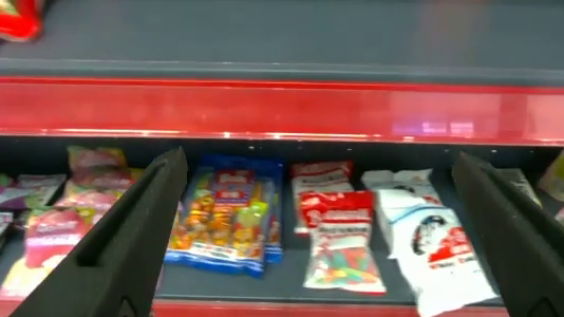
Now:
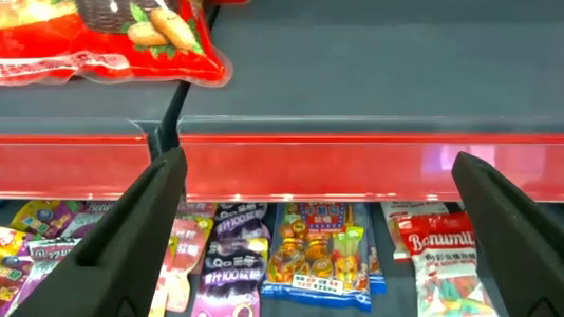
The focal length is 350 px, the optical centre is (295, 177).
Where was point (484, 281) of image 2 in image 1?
[376, 254]
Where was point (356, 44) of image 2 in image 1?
[168, 13]
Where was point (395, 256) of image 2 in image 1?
[296, 230]
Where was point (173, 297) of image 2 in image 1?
hidden
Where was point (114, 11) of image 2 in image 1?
out of view
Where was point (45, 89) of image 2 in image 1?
out of view
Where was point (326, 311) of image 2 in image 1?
[221, 276]
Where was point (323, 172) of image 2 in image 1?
[92, 111]
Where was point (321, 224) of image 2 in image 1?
[228, 199]
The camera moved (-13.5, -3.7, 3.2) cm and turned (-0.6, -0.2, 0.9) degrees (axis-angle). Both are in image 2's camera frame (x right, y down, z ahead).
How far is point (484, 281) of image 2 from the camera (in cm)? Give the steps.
In image 1: (376, 254)
Lens distortion: small
Corrected for the turn = (376, 254) rotated by (0.6, 0.2, -0.9) degrees = (378, 249)
Parallax in x = 378 − 484 = -106 px
Pixels from centre = 378 − 295 = 83 px
Depth = (focal length × move right − pixels from centre × move ahead) / parallax = (350 × (-13.5) − 83 × 3.2) / (-106) = (-4725 − 265.6) / (-106) = -4990.6 / (-106) = 47.1 cm
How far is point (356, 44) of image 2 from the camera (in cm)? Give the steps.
In image 1: (168, 13)
Lens distortion: small
Corrected for the turn = (168, 13) rotated by (0.6, 0.2, -0.9) degrees = (166, 11)
Parallax in x = 166 − 356 = -190 px
Pixels from centre = 166 − 295 = -129 px
Depth = (focal length × move right − pixels from centre × move ahead) / parallax = (350 × (-13.5) − (-129) × 3.2) / (-190) = (-4725 − (-412.8)) / (-190) = -4312.2 / (-190) = 22.7 cm
